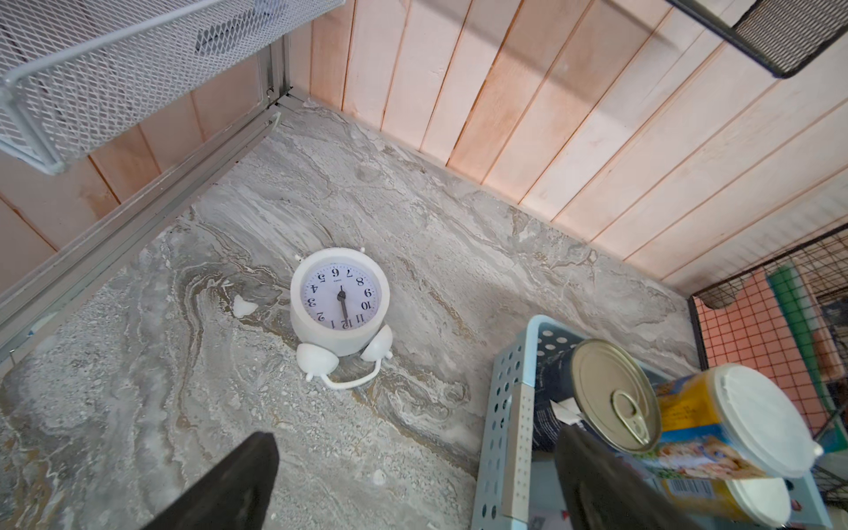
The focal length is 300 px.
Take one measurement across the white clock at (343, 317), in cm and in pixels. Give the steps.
Physical size ≈ 7.7 cm
Endpoints: (291, 320), (385, 315)
Apparent size = √((385 − 291)² + (320 − 315)²) = 94 px
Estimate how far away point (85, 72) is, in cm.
13.8
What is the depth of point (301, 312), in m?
0.240
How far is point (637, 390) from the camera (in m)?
0.219
